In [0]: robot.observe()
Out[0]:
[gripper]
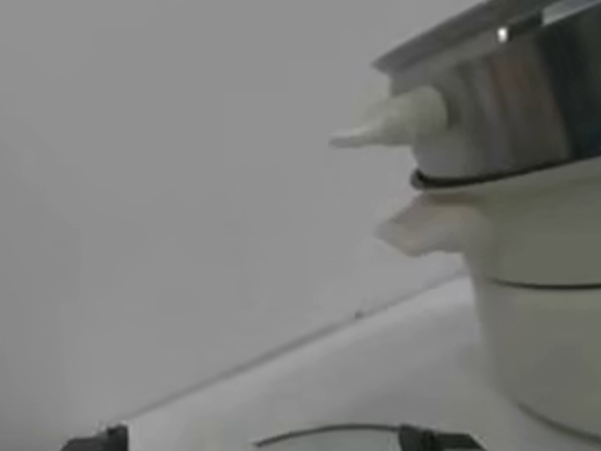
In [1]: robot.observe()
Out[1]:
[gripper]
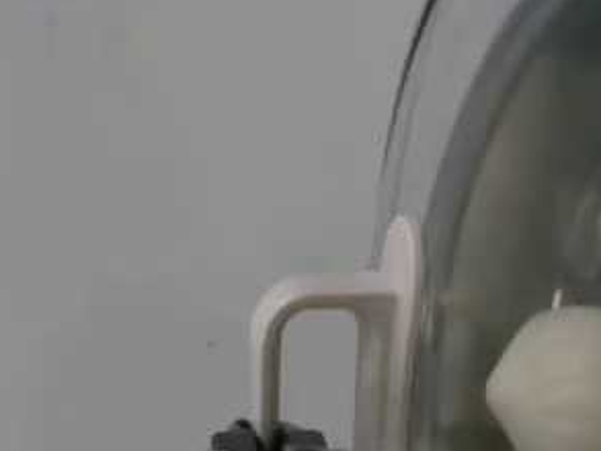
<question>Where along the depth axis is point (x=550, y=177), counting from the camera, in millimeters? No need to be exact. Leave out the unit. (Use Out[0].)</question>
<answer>292</answer>
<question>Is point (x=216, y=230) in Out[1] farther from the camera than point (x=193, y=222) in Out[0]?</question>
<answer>No</answer>
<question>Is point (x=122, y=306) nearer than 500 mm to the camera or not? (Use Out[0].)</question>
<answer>No</answer>
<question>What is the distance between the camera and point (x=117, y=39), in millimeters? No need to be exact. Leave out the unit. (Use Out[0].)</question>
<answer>629</answer>
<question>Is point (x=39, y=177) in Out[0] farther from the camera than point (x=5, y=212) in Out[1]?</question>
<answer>Yes</answer>
